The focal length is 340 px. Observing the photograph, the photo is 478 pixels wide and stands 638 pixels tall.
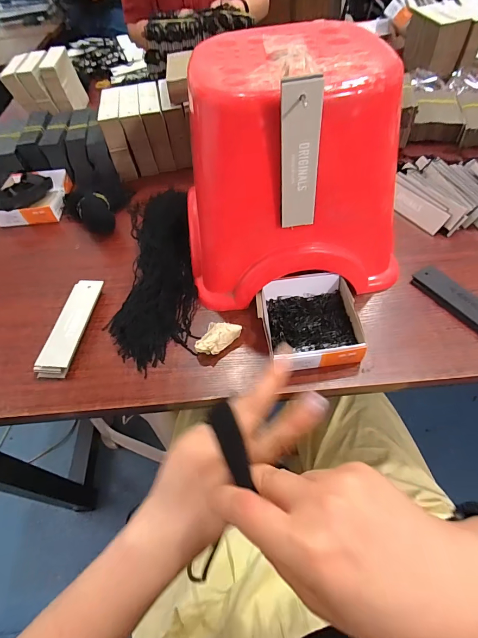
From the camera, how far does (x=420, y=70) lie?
2.432 ft

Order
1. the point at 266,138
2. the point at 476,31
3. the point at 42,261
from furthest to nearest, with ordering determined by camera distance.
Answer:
the point at 476,31
the point at 42,261
the point at 266,138

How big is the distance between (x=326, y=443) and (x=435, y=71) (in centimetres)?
81.5

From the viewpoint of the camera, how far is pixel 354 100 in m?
0.281

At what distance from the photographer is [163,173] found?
629 millimetres

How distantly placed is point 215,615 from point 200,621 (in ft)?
0.055

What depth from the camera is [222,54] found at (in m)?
0.348

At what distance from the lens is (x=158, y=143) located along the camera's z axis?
58.7 cm

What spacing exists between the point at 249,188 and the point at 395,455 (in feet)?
1.385

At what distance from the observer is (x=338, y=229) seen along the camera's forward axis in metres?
0.368

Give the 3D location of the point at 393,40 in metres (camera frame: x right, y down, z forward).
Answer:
(0.390, -0.703, 0.861)

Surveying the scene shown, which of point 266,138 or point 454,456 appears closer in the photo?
point 266,138

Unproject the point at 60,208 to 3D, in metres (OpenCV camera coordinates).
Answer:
(-0.294, -0.181, 0.560)

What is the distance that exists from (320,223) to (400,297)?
0.142 m

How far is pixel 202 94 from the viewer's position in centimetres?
30.2

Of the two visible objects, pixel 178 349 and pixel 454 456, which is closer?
pixel 178 349

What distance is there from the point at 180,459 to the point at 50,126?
0.646 metres

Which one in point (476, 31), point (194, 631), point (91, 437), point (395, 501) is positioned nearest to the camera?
point (395, 501)

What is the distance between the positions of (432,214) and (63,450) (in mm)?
1146

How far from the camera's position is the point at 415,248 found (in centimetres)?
47.1

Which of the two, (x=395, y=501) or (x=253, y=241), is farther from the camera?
(x=253, y=241)

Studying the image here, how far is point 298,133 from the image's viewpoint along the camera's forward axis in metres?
0.277

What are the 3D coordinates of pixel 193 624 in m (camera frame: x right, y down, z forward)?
(-0.049, 0.331, 0.370)
